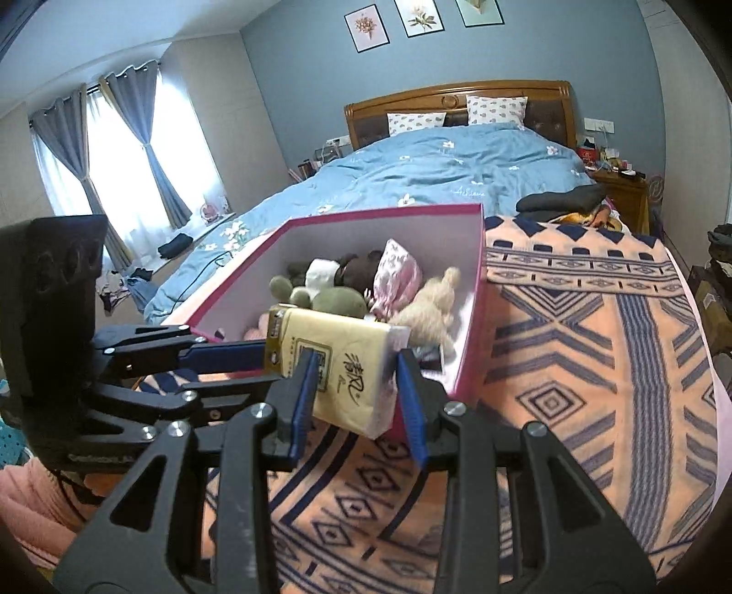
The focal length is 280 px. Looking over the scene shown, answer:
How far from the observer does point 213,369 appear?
5.70 inches

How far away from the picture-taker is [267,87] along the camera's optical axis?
221.5 centimetres

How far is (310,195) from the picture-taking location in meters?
1.322

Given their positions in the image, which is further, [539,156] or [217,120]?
[217,120]

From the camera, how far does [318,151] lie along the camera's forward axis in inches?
95.74

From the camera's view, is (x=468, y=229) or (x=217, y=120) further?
(x=217, y=120)

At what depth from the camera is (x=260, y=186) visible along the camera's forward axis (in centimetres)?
253.0

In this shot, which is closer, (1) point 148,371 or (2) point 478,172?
(1) point 148,371

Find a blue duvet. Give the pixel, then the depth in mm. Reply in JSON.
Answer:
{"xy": [435, 174], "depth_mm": 959}

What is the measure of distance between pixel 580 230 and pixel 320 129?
247.2 cm

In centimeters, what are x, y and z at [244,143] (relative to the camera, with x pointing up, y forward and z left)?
(137.0, 229.1, 104.5)

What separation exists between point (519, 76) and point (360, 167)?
131.2 cm

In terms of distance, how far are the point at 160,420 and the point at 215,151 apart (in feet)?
8.595

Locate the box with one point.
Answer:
(476, 256)

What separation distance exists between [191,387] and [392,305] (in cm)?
24.4

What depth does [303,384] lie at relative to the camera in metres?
0.092

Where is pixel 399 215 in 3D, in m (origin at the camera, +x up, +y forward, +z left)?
(0.090, 0.344, -0.056)

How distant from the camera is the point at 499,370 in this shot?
9.43 inches

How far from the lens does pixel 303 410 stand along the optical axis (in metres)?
0.081
